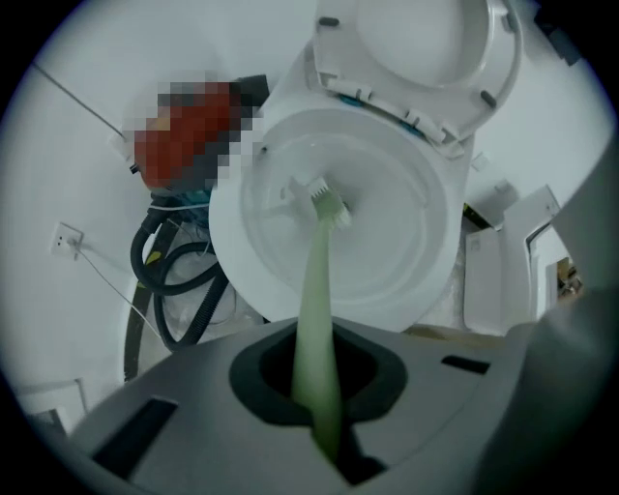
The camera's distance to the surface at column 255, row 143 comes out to 170mm.
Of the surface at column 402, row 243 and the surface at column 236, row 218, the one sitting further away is the surface at column 402, row 243.
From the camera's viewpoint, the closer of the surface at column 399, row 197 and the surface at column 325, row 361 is the surface at column 325, row 361.
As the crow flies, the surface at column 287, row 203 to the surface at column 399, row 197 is 234mm.
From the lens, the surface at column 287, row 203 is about 261mm away.
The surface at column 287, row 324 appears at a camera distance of 92mm.
